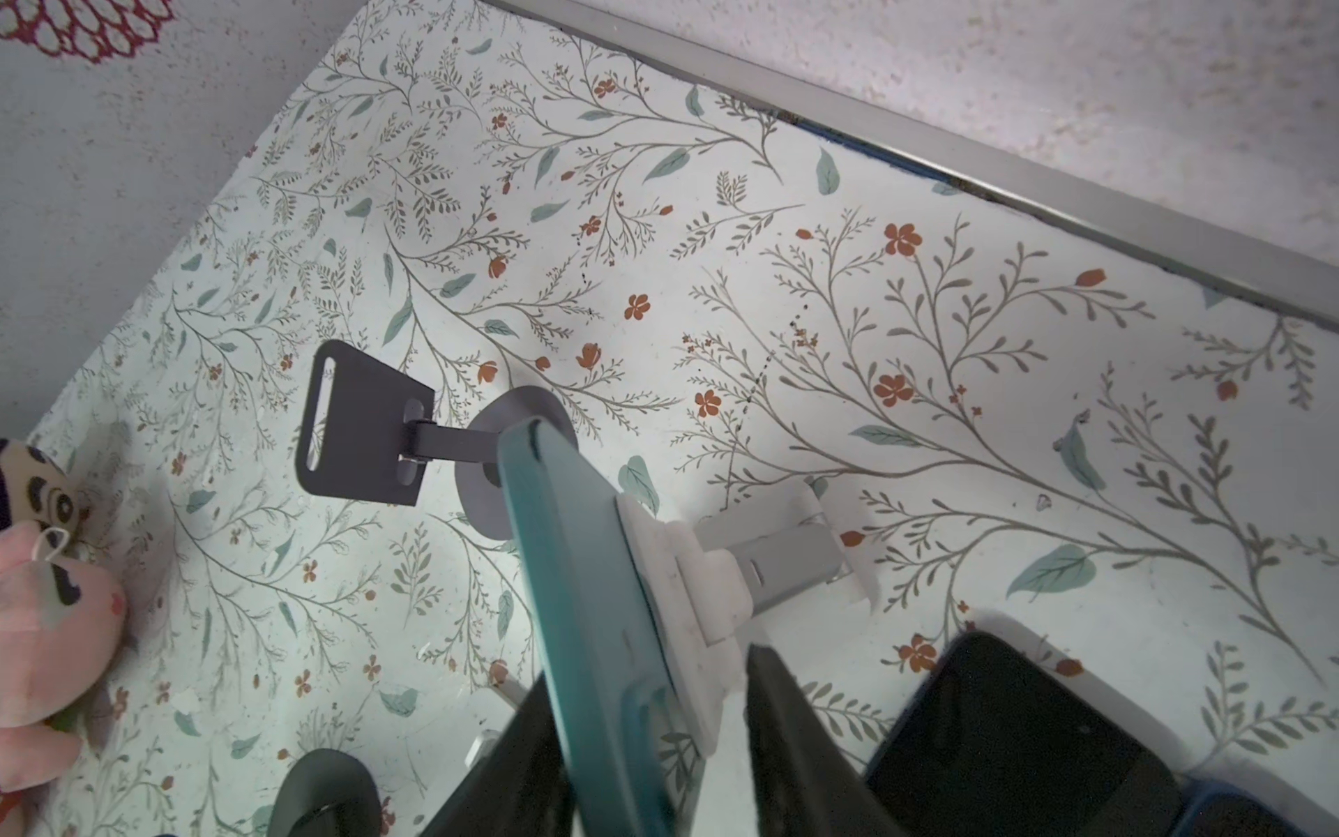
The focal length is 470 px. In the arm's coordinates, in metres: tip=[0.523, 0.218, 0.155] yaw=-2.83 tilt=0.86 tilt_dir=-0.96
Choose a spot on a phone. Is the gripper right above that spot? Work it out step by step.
Phone: at (579, 616)
Going straight down, the gripper lands at: (660, 672)
Error right in the image: about -0.001 m
Error up in the image: about 0.012 m
Image right, in the arm's axes = (cos(yaw), sin(yaw)) = (cos(-2.83), sin(-2.83)) = (-0.952, -0.307)
Image up, in the arm's axes = (-sin(yaw), cos(yaw)) = (0.307, -0.952)
Move = error right * image right + error up * image up = -0.001 * (-0.952, -0.307) + 0.012 * (0.307, -0.952) = (0.005, -0.011) m
Target = tip + move = (0.523, 0.218) + (0.005, -0.011) = (0.528, 0.207) m
Length of the move = sqrt(0.005^2 + (-0.011)^2) = 0.012 m
Lined up (within 0.02 m)? 0.012 < 0.02, so yes
